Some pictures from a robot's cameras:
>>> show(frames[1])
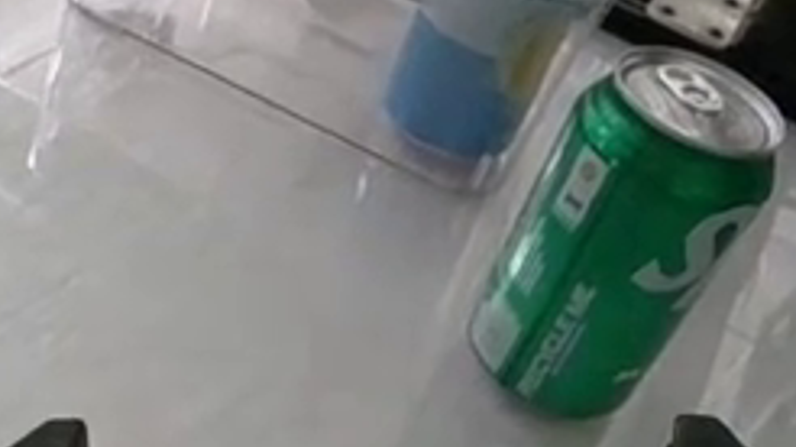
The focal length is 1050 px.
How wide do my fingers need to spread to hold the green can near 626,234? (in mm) 63 millimeters
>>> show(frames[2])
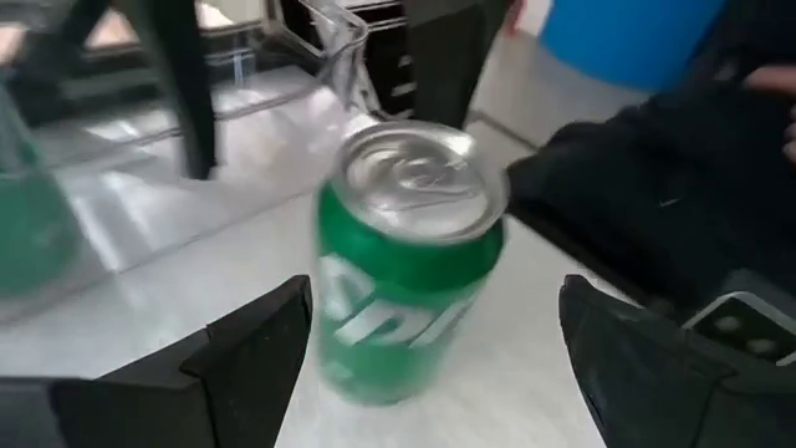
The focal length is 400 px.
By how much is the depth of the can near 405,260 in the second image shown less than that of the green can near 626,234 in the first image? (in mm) 213 millimeters
